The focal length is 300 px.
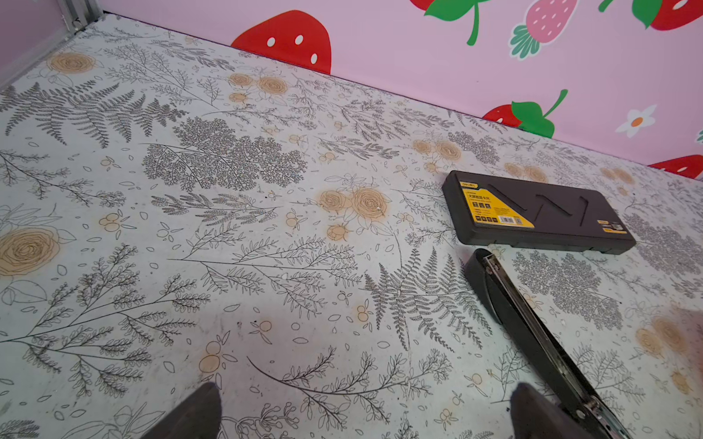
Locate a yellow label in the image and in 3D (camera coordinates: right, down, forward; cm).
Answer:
(491, 208), at (16.2, -1.1, 33.2)

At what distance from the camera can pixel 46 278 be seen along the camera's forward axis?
222 mm

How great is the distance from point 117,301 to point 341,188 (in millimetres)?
212

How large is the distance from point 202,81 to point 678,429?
612 millimetres

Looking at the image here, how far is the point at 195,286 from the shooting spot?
0.24 metres

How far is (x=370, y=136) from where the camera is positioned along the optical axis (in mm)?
405

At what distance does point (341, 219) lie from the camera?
1.017ft

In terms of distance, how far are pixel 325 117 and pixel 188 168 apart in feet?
0.59

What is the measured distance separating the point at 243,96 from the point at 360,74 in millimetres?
208

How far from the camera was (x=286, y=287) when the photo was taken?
0.25 meters

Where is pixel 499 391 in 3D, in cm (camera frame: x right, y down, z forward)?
(12.4, 13.5, 23.7)

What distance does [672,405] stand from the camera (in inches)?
10.32

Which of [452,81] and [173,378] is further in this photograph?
[452,81]

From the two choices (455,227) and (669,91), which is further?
(669,91)

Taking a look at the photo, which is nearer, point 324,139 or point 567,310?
point 567,310

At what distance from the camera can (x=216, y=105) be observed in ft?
1.22

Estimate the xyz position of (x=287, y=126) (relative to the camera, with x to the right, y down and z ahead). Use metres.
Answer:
(-0.079, -0.107, 0.379)

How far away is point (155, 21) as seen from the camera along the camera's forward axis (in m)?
0.47
